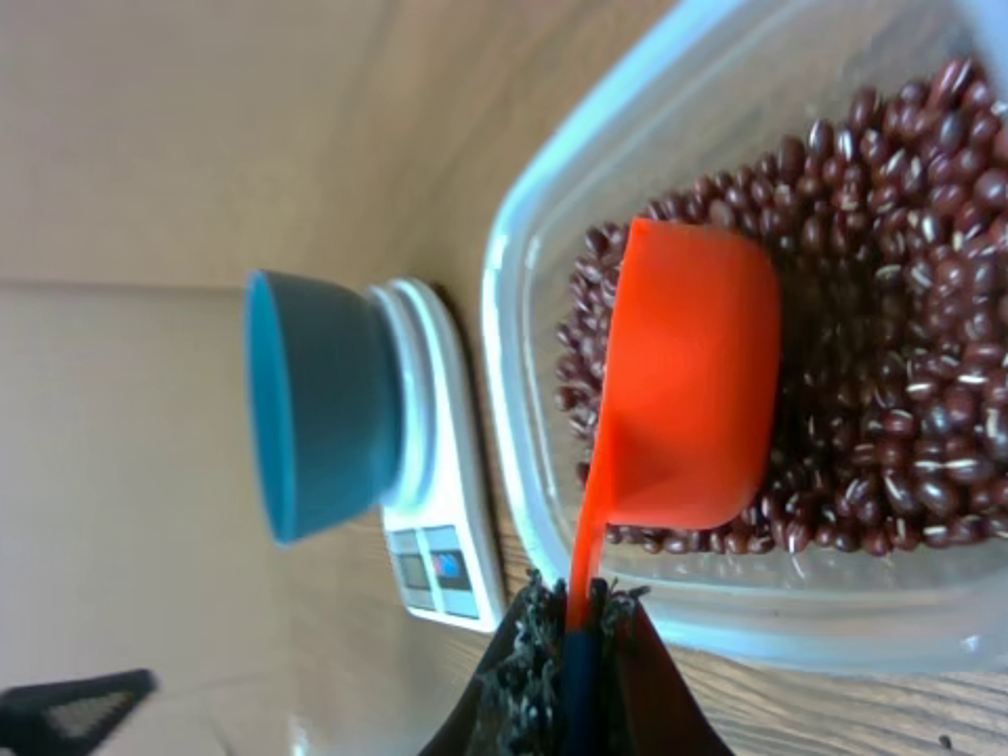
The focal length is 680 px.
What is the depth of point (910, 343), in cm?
13.6
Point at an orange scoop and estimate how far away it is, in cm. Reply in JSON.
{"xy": [694, 343], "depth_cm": 11.5}
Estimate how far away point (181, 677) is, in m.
1.007
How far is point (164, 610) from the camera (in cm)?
100.9
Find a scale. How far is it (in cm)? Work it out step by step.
Location: (431, 502)
Opposite edges: (400, 279), (452, 624)
Span in pixels = √((452 - 400)² + (624 - 279)²) = 349 px
Real span ≈ 21.4 cm
Depth = focal length × real span / span in pixels = 680 × 21.4 / 349 = 41.7 cm
